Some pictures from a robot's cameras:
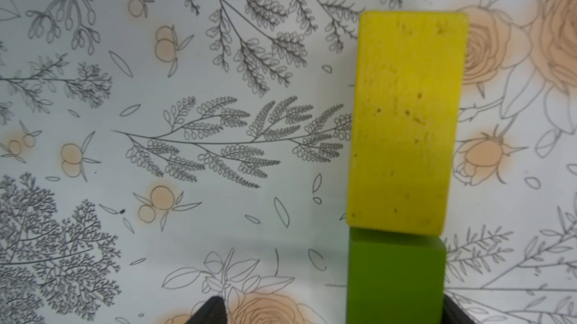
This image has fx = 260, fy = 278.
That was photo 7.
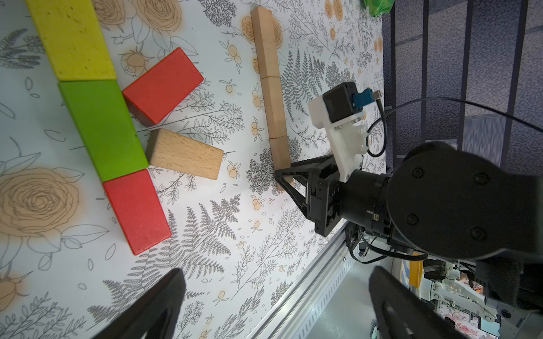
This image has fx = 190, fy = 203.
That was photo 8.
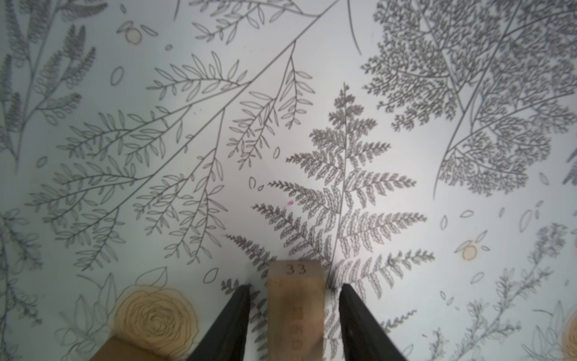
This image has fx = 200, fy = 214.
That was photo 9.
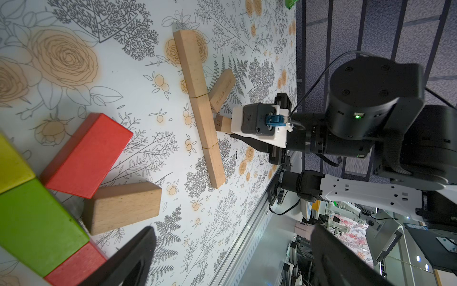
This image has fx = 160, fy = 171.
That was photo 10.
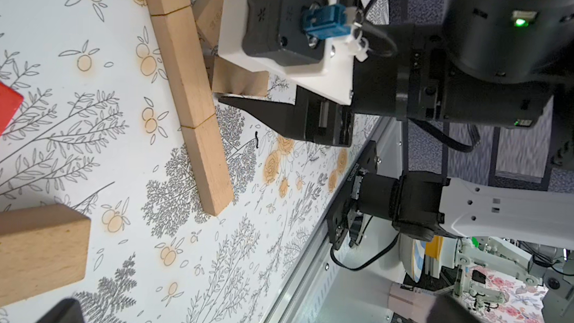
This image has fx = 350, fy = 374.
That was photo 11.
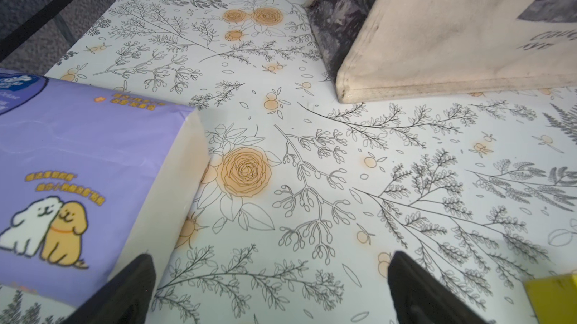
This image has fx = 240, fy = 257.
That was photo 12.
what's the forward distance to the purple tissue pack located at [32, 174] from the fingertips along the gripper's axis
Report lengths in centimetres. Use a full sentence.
Depth-wise, along the approach, the purple tissue pack located at [32, 174] lies in front of the fingers by 2.3 centimetres.
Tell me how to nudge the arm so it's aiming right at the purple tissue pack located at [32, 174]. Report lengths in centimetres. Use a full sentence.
Lining the jaws up with the purple tissue pack located at [32, 174] requires a translation of 10.4 centimetres left and 2.3 centimetres up.
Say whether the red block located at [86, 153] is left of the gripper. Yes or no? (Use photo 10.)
yes
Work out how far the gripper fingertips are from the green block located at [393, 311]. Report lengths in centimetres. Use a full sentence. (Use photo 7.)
From the fingertips, the distance to the green block located at [393, 311] comes to 2.6 centimetres.
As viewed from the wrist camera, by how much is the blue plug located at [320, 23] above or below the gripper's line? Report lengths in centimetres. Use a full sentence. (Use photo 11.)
The up/down offset of the blue plug located at [320, 23] from the tool axis, in the gripper's frame, is 5.1 centimetres up.
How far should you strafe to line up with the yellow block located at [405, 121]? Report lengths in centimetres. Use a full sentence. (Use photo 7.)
The left/right displacement of the yellow block located at [405, 121] relative to the tool tip is 2.3 centimetres right.
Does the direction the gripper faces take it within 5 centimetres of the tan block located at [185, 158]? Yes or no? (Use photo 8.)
no
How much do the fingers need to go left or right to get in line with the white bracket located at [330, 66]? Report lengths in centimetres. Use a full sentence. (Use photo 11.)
Measured left/right from the fingertips, the white bracket located at [330, 66] sits 4.2 centimetres right.
